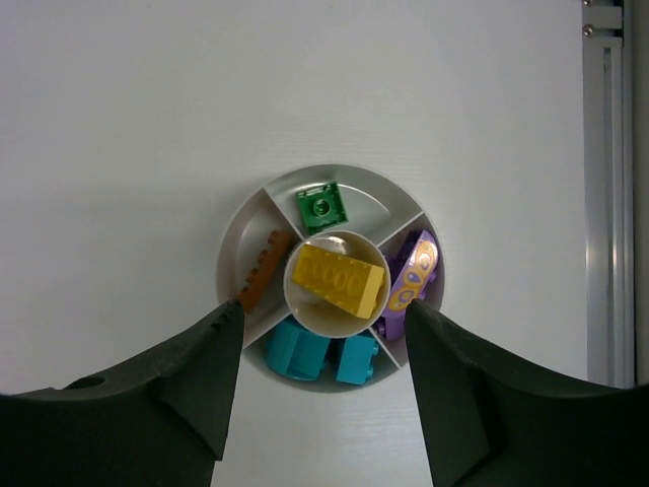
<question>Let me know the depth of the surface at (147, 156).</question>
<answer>0.326 metres</answer>
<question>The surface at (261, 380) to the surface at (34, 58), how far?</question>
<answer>0.320 metres</answer>
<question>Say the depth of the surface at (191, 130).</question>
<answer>0.330 metres</answer>
